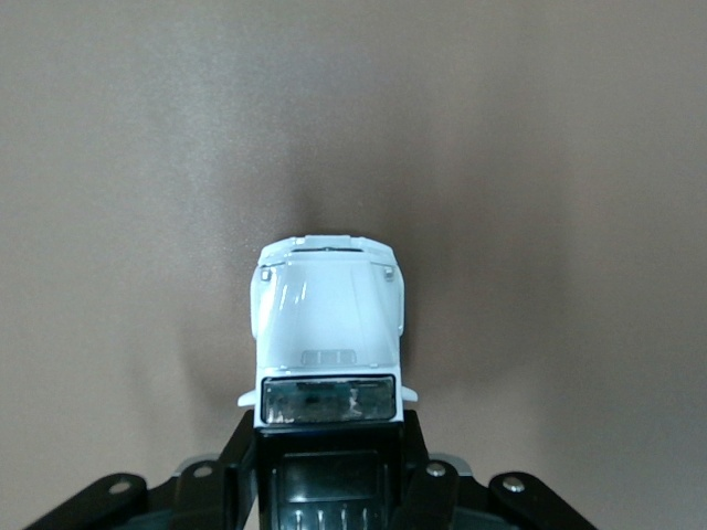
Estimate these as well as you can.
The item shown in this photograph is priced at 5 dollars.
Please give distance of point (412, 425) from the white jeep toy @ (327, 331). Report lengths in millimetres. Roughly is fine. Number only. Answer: 46
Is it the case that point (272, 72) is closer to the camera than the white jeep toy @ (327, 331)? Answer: nope
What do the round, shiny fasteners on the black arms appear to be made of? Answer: Metal
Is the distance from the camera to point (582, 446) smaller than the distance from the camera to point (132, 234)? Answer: nope
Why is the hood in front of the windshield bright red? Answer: It is not red; it is white.
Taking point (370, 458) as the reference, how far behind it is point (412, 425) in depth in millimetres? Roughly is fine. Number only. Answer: 23
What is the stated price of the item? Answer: The stated price of the item is 5 dollars.
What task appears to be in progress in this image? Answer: The gripper appears to be grasping or positioning itself around a toy car.
